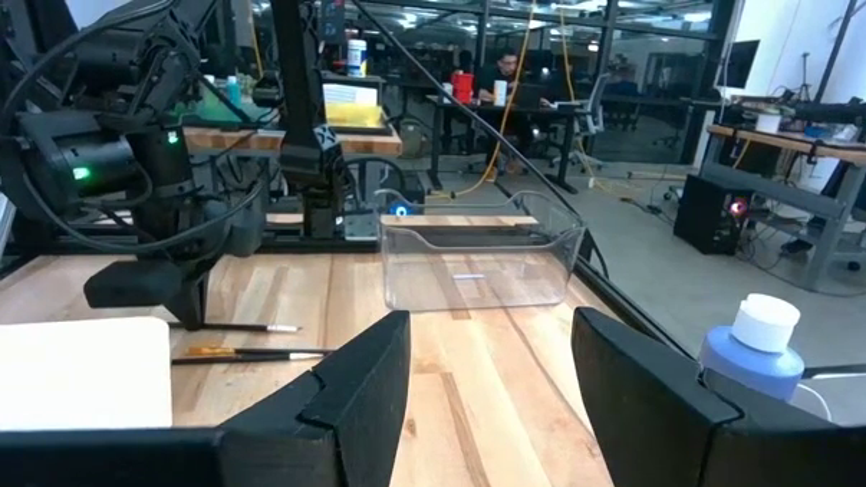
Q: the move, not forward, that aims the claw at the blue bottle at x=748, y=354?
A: Just 15.0 centimeters right and 8.4 centimeters down.
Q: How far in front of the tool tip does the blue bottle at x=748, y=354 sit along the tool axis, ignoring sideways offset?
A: About 12.7 centimeters.
